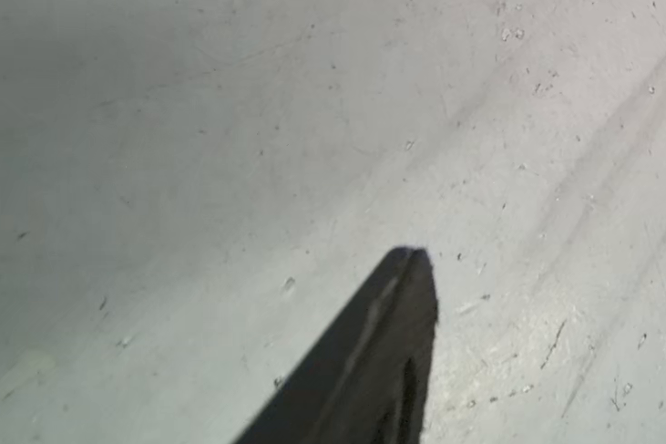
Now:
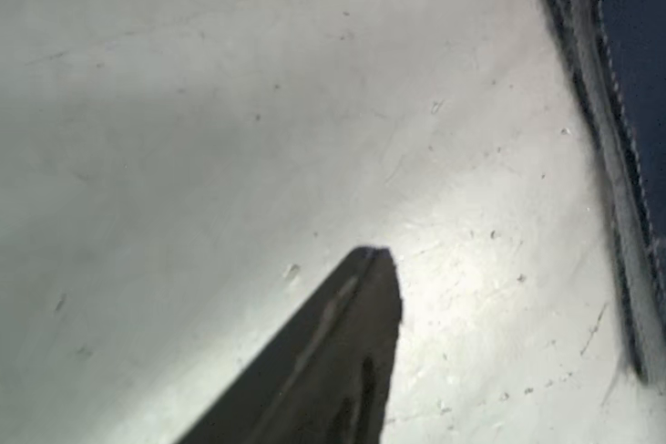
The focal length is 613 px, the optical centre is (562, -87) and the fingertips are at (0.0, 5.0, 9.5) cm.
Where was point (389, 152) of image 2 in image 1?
[369, 183]
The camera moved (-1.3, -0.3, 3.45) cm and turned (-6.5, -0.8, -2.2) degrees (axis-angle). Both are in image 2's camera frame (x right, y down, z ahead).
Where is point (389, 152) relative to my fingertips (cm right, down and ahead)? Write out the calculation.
Match in image 1: (369, 183)
Lens distortion: small, but non-square pixels can throw off triangulation
Depth by eye ≈ 13.6 cm
Right of the camera ≈ -3.8 cm
Down from the camera ≈ 5.0 cm
From the fingertips = (right, down, depth) - fingertips = (-3.8, 5.0, 13.6) - (0.0, 5.0, 9.5) = (-3.8, 0.0, 4.1) cm
Between the fingers? no
